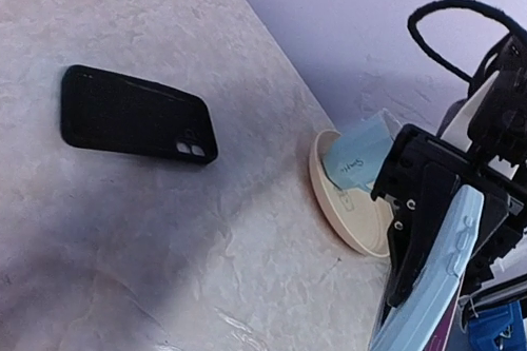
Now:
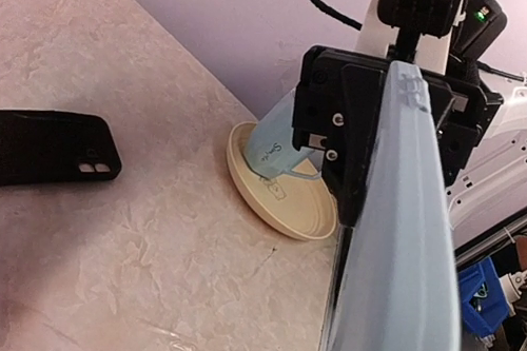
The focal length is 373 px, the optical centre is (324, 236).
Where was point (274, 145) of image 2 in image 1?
[356, 160]
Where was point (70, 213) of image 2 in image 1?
[164, 191]
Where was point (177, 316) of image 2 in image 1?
[252, 311]
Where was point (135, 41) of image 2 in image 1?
[233, 26]
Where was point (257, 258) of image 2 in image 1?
[324, 266]
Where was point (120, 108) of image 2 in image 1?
[217, 92]
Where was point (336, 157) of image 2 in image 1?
moved
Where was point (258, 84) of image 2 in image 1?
[339, 92]
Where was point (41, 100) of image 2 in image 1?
[143, 69]
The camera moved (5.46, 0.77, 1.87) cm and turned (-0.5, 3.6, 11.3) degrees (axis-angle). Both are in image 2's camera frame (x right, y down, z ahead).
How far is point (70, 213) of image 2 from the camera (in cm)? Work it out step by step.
Same point in image 1: (164, 191)
Lens distortion: too large to triangulate
Depth ≈ 25.2 cm
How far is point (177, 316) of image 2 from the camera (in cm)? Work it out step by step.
Same point in image 1: (252, 311)
Lens distortion: too large to triangulate
Depth ≈ 29.0 cm
